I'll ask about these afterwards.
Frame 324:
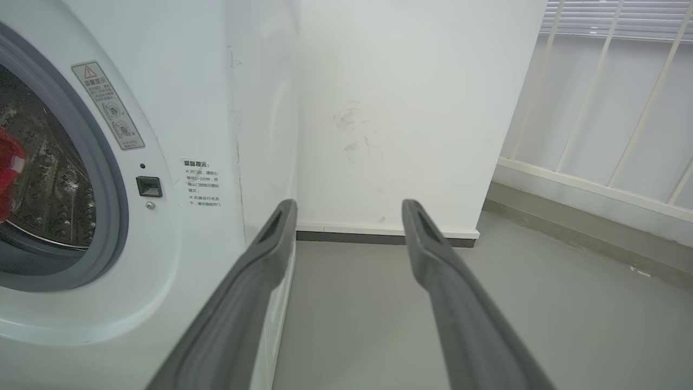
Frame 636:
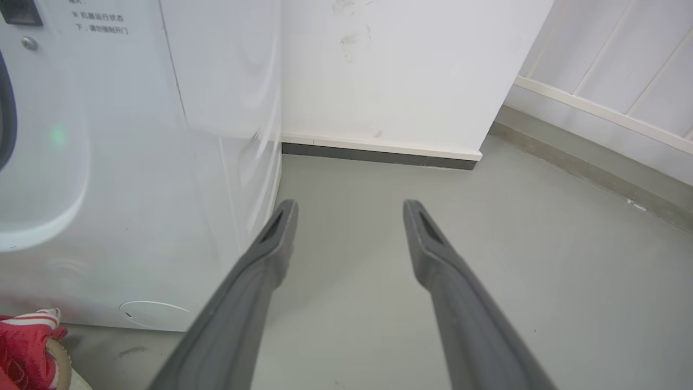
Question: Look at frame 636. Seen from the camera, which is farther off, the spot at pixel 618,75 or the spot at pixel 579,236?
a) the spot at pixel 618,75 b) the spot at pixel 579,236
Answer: a)

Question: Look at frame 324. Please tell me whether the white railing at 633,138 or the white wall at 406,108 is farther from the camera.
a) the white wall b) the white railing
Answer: b)

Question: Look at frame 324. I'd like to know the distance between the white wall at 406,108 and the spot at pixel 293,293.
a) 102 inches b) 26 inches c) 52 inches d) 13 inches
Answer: b)

